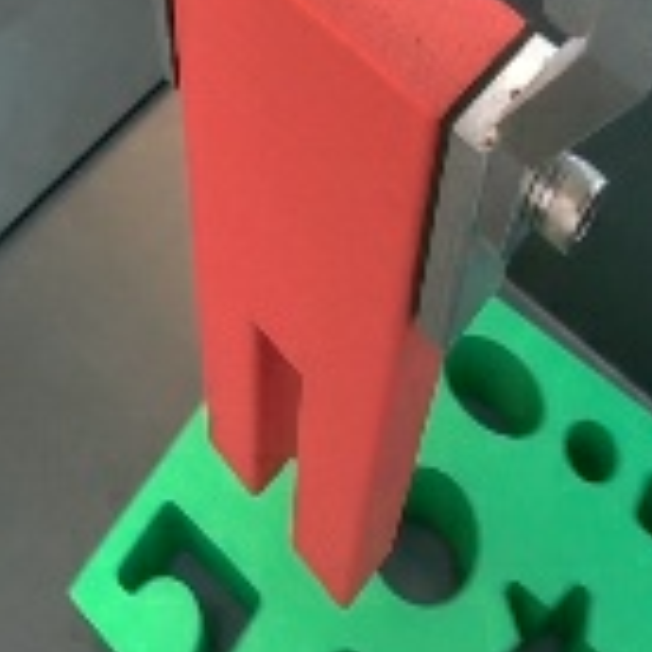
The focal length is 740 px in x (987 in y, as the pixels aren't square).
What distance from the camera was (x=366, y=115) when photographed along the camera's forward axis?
11.7cm

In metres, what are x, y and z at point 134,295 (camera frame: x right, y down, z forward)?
(-0.123, -0.015, 0.466)

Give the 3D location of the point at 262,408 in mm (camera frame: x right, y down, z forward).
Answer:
(-18, 17, 207)

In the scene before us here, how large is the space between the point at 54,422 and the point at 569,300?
313mm

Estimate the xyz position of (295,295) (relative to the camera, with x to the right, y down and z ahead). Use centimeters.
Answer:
(-0.7, -0.5, 15.9)

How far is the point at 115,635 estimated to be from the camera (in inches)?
13.02

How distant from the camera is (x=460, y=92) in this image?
109 millimetres

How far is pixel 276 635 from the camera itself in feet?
1.090

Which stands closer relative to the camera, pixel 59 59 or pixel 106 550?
pixel 106 550

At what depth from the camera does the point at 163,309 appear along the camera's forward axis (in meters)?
0.462

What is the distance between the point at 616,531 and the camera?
14.02 inches

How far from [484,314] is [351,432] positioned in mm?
250

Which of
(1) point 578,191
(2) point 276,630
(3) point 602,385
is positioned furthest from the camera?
(3) point 602,385

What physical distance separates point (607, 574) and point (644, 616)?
0.065ft

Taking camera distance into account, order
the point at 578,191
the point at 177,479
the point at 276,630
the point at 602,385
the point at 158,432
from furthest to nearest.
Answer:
the point at 158,432 → the point at 602,385 → the point at 177,479 → the point at 276,630 → the point at 578,191

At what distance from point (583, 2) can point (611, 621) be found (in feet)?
0.952

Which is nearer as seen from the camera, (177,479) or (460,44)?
(460,44)

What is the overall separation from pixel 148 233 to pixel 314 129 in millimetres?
379

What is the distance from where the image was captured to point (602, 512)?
360 mm

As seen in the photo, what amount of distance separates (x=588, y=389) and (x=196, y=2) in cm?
30.8

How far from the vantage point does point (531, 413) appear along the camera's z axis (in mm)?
401

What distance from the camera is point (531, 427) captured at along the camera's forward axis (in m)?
0.400

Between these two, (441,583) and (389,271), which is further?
(441,583)
